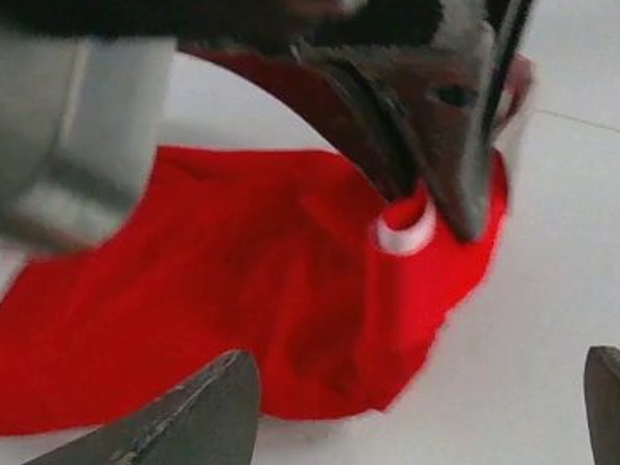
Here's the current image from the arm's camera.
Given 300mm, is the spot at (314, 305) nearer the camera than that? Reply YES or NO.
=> YES
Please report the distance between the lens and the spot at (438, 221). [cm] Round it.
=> 17
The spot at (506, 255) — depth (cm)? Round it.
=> 23
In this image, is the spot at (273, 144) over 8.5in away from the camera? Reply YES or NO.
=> YES
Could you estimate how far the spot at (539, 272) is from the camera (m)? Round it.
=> 0.22
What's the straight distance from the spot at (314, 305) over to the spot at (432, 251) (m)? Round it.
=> 0.06
